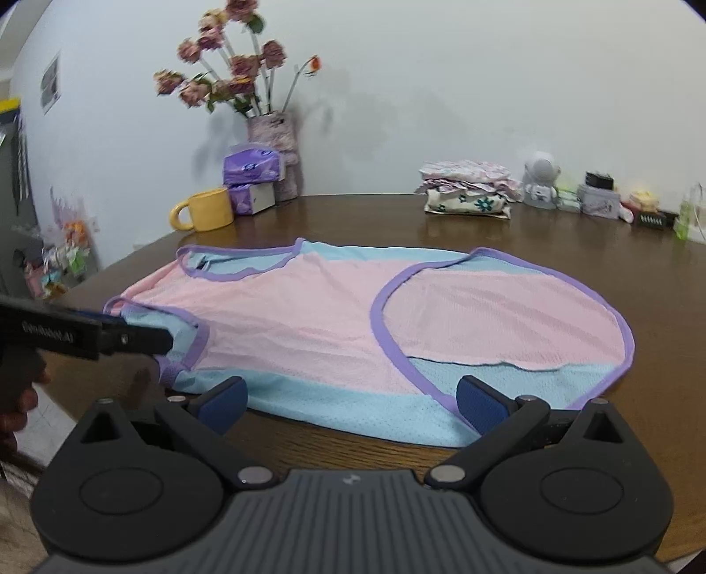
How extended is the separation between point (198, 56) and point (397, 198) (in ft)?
2.158

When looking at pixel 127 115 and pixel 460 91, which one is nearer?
pixel 460 91

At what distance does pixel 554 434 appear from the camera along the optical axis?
72mm

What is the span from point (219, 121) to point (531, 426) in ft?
3.725

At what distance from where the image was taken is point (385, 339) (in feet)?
0.843

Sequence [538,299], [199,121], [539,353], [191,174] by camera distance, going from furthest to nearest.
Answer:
[191,174]
[199,121]
[538,299]
[539,353]

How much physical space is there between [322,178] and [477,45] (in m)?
0.566

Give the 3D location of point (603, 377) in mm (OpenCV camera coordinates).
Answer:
(184, 59, 185)

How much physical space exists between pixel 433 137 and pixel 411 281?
1.868 feet

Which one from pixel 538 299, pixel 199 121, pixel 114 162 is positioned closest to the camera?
pixel 538 299

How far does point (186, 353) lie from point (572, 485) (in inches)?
11.10

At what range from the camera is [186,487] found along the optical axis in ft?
0.153

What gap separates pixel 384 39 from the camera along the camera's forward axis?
0.652 meters

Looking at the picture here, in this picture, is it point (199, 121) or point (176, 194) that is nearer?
point (199, 121)

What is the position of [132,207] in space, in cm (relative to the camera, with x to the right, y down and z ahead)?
(-99.0, -40.5, 119.8)

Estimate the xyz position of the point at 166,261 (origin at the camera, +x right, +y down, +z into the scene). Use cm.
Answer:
(-32.6, -6.3, 50.8)

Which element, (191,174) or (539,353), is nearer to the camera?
(539,353)

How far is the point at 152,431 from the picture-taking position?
7.0 cm

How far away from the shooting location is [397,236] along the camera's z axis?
1.628 feet

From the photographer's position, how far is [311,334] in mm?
274

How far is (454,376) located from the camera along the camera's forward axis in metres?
0.216

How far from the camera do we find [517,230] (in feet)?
1.656

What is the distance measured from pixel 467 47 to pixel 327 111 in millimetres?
414
